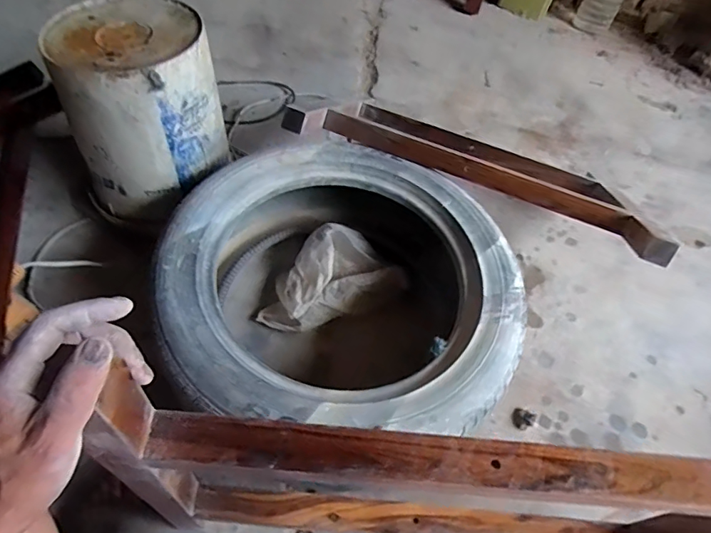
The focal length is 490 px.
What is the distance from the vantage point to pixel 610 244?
3.675 ft

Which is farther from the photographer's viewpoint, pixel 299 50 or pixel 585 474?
pixel 299 50

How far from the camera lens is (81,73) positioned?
28.15 inches

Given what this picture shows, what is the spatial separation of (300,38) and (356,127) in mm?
731

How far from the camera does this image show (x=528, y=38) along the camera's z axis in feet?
5.079

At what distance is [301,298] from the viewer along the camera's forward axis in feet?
2.941

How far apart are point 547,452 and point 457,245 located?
45.3 centimetres

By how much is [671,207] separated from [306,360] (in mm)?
943

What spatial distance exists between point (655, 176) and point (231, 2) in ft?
4.225

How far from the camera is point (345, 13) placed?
5.029 feet

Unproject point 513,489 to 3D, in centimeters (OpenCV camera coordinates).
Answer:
(12.5, 17.8, 40.6)

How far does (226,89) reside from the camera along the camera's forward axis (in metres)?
1.214

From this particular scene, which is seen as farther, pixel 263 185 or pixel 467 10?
pixel 467 10

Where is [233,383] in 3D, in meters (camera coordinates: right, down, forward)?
(-0.163, 0.154, 0.638)

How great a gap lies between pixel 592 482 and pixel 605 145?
113.1cm

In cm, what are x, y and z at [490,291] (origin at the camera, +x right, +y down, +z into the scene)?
(20.6, 3.9, 77.5)

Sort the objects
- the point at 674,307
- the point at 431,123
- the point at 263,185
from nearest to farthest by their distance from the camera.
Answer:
the point at 263,185
the point at 674,307
the point at 431,123

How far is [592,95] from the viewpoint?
4.720ft

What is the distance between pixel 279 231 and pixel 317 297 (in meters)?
0.192

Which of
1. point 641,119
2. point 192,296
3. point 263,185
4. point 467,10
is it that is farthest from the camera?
point 467,10

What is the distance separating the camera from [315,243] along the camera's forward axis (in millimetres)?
939

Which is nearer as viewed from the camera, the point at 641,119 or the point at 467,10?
the point at 641,119

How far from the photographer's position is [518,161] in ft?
3.855
